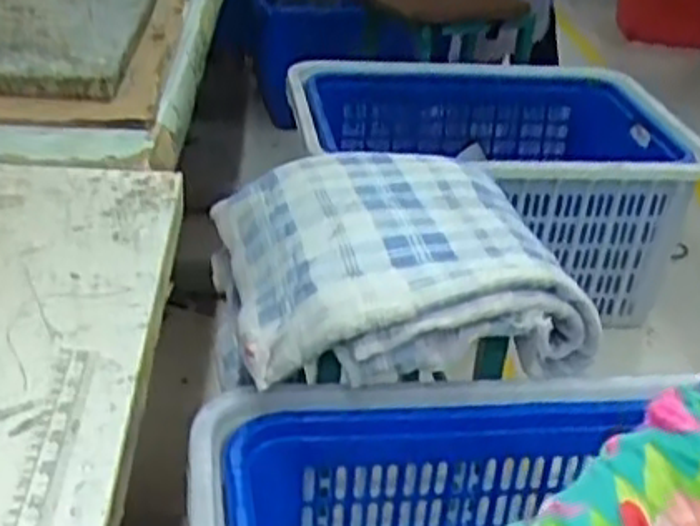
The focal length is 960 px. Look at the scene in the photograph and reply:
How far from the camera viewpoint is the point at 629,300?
2.09 m

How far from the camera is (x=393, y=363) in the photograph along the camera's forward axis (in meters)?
1.11

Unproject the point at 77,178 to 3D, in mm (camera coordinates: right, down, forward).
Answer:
(-234, -72, 817)

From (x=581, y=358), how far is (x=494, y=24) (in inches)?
54.25

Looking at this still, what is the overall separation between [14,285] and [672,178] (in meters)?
1.52

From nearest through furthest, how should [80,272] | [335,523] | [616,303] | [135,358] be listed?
[135,358] < [80,272] < [335,523] < [616,303]

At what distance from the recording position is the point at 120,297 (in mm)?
676

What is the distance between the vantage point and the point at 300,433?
1131 millimetres

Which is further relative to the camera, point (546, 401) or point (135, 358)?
point (546, 401)

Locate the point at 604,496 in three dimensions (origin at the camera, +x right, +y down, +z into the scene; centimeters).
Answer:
(8.1, 7.5, 30.7)

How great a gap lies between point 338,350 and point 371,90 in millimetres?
1245

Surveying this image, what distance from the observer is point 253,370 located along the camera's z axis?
1.09m

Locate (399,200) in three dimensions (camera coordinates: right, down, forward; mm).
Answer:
(69, -86, 1322)

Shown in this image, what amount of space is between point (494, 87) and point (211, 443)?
1522mm

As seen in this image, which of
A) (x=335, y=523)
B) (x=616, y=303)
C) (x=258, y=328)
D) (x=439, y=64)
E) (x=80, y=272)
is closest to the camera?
(x=80, y=272)

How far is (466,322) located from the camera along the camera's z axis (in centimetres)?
110.7

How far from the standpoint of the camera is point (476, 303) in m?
1.10

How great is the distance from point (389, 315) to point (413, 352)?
0.06 meters

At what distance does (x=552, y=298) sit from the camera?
1155mm

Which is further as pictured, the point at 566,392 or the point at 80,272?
the point at 566,392

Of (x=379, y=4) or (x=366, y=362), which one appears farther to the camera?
(x=379, y=4)

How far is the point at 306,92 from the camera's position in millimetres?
1998

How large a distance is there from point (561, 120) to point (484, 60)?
248 millimetres
